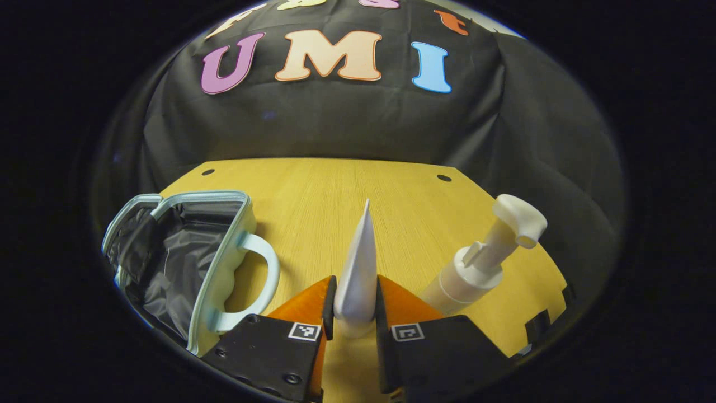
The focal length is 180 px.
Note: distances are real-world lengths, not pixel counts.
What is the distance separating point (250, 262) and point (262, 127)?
538 millimetres

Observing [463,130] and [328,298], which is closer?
[328,298]

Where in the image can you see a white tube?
(357,275)

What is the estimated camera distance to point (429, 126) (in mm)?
570

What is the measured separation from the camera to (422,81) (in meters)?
0.45

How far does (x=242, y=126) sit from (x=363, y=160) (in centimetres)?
48.2

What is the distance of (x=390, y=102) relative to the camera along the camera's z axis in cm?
50.7

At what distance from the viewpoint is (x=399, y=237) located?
0.30 meters

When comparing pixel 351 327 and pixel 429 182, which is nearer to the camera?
pixel 351 327

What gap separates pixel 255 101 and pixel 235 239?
1.838 ft

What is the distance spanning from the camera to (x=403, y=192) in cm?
43.7

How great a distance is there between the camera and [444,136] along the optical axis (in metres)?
0.59

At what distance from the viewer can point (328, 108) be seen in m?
0.51

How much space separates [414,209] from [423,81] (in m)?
0.52

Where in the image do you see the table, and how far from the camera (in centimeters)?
(335, 190), 42.3 centimeters

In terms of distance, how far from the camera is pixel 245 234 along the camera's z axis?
206 mm

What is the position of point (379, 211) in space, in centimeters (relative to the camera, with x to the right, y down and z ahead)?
(4.5, 1.3, 36.1)

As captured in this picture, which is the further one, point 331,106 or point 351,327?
point 331,106

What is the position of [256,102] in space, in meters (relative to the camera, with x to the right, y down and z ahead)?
(-0.347, -0.401, 0.444)
